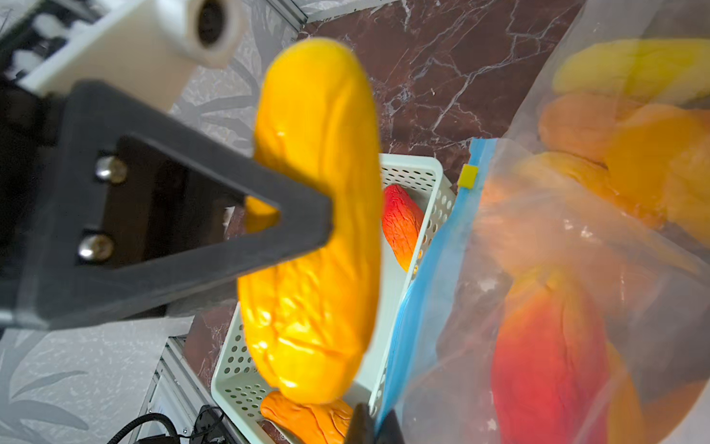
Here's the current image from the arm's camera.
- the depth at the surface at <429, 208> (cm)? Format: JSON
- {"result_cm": 30.4}
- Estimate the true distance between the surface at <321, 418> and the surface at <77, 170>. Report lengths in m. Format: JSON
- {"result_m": 0.345}
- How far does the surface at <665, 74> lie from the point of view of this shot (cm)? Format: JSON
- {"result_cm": 24.7}
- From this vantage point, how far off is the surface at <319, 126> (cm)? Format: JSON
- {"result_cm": 10.3}
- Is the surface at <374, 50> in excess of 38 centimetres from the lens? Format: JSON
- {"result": true}
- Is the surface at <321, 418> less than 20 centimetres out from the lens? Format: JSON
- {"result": false}
